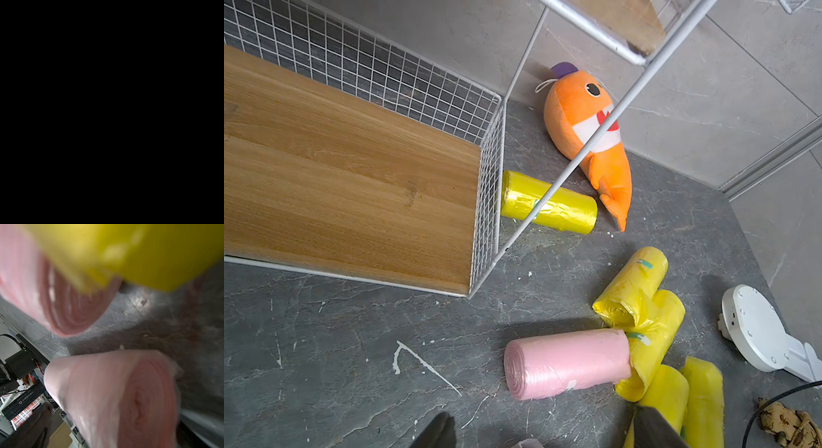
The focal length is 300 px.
Q: In the image from the wrist camera, what shift lines the gripper up on the bottom board at pixel 302,179 (centimetres)? Reply in plain English.
A: Go 21.2 centimeters left and 2.7 centimeters up.
Q: Need depth of the bottom board at pixel 302,179 from the camera. Answer in centimetres. Reply in plain English.
A: It's about 26.3 centimeters away.
